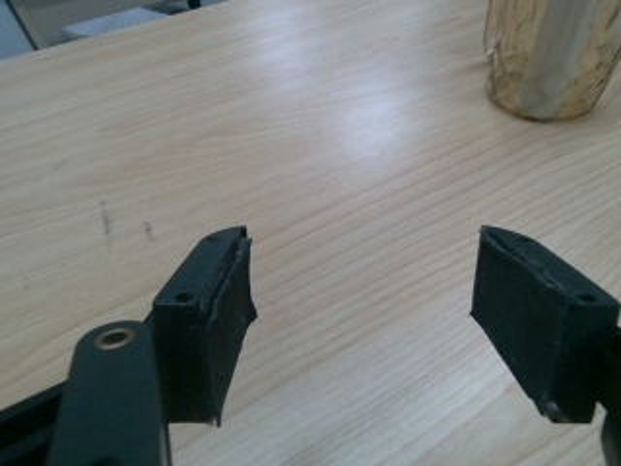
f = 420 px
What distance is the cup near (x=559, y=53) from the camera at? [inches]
Around 9.2 inches.
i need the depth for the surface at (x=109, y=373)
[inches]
It's about 2.4 inches away.
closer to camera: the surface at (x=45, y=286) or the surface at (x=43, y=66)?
That's the surface at (x=45, y=286).
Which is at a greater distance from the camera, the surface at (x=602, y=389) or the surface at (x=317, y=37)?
The surface at (x=317, y=37).
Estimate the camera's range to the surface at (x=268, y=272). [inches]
8.0 inches or so.
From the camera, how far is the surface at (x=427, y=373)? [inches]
I'd estimate 6.5 inches.
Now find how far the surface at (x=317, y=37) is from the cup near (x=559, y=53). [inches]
Estimated: 8.2 inches.
